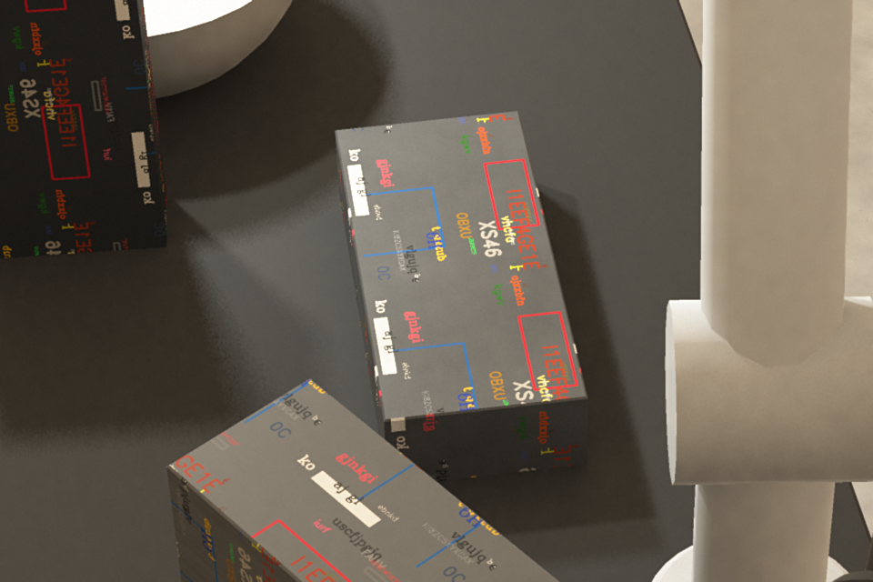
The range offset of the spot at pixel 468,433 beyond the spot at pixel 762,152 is 0.23m.
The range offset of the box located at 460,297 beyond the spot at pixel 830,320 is 0.24m.
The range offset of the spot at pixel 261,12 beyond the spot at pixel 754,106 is 0.39m.
